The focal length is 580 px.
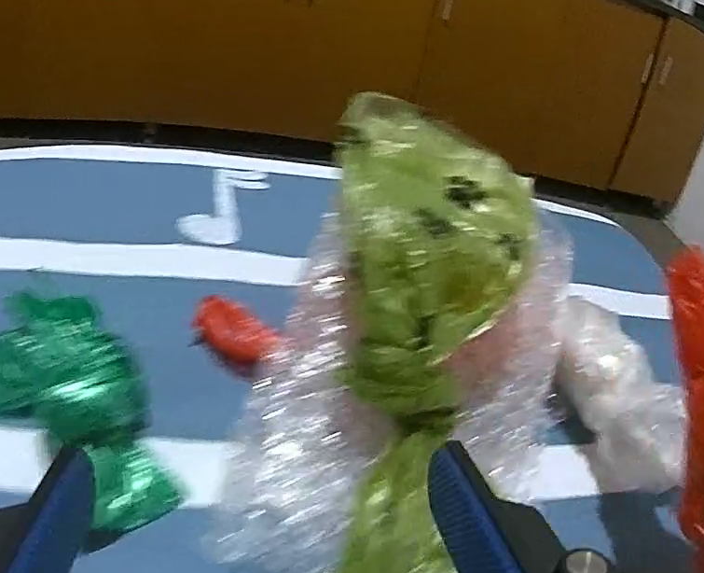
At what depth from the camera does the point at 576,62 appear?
1.59 metres

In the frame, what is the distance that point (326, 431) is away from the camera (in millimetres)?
182

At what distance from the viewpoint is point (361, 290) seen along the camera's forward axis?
18.1 cm

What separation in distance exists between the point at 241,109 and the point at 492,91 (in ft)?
2.43

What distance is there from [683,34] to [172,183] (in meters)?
1.90

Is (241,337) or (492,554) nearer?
(492,554)

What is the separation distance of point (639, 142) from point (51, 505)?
6.801ft

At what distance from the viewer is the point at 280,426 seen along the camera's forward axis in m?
0.18

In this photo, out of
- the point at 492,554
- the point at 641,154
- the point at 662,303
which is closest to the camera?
the point at 492,554

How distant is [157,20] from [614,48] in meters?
1.36

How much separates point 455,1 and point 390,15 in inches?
7.56

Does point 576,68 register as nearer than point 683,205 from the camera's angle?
Yes

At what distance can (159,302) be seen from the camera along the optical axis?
259 mm

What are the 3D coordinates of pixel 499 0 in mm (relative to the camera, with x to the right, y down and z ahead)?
(441, -803, 1447)

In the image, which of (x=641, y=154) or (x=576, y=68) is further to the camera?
(x=641, y=154)

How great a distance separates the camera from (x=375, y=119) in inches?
8.20

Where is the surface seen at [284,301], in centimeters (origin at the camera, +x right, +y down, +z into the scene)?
(-3.3, 0.7, 28.1)

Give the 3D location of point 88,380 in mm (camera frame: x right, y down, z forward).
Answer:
(-85, 30, 170)

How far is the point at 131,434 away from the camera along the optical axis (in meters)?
0.19

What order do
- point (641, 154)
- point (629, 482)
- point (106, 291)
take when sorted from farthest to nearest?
point (641, 154) → point (106, 291) → point (629, 482)

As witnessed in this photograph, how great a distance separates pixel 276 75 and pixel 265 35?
117mm

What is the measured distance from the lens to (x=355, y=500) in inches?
6.55

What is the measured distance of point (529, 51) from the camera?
1549 millimetres
